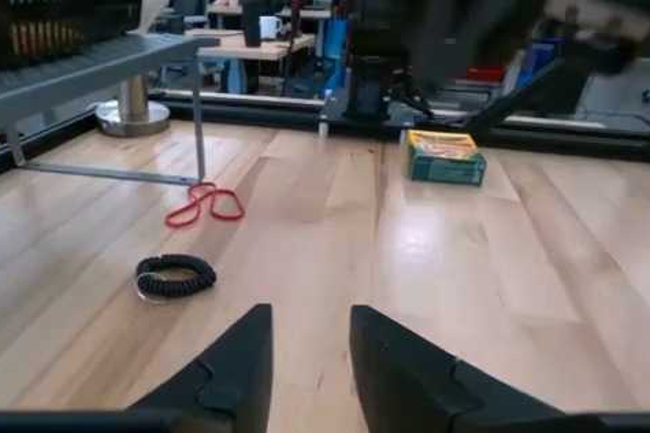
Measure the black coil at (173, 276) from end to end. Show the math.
Real size ≈ 5.1 cm
Endpoints: (137, 276), (215, 276)
Apparent size = 215 − 137 = 78 px
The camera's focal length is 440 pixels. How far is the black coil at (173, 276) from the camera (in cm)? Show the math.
Depth = focal length × real size / apparent size = 440 × 5.1 / 78 = 28.8 cm
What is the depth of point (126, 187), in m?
0.442
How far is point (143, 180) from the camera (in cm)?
45.7
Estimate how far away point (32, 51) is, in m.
0.246
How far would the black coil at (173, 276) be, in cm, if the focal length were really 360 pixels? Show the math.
Depth = focal length × real size / apparent size = 360 × 5.1 / 78 = 23.5 cm
